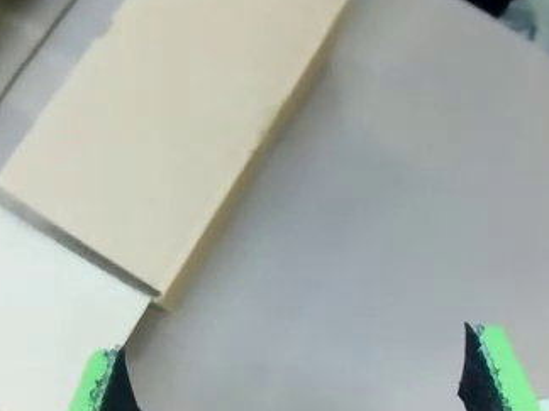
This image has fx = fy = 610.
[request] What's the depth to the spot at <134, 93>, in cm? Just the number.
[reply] 37.2
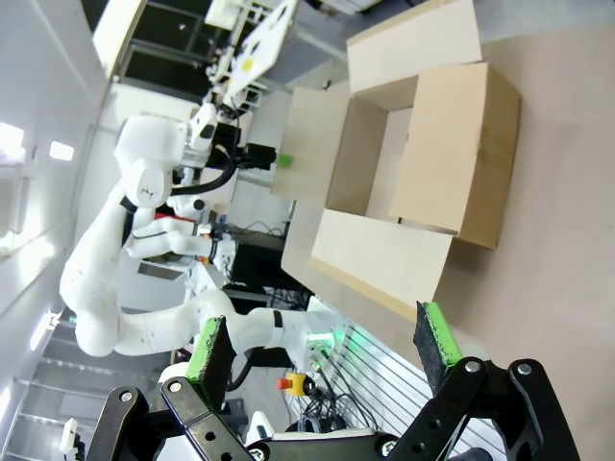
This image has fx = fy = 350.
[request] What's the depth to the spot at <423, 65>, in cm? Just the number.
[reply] 49.6
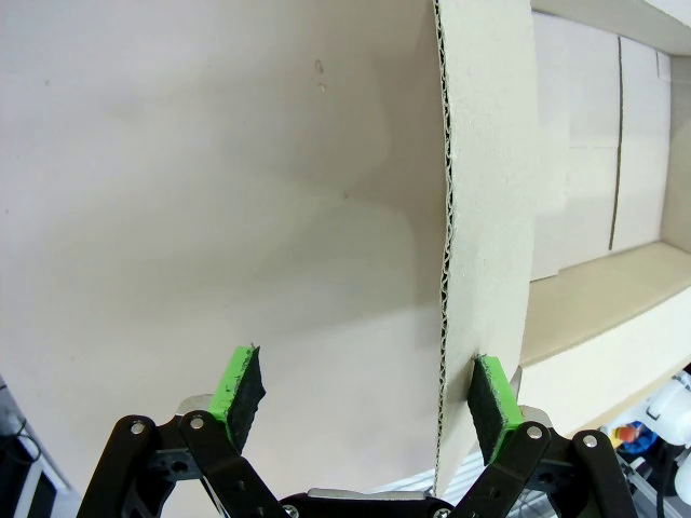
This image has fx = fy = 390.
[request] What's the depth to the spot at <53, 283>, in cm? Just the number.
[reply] 23.8
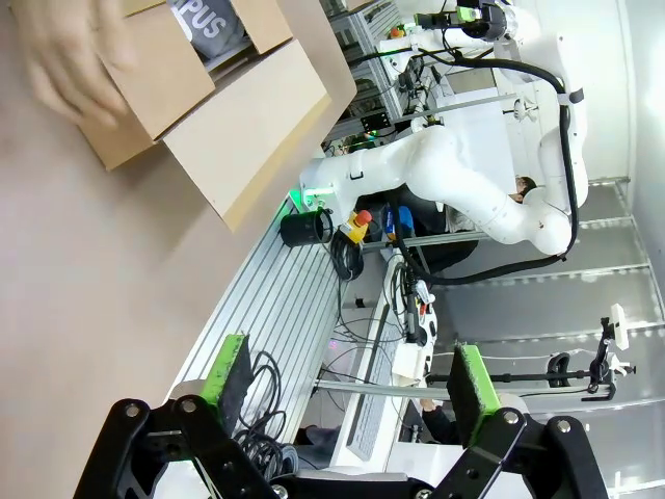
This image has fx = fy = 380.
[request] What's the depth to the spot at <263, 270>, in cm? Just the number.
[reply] 81.7
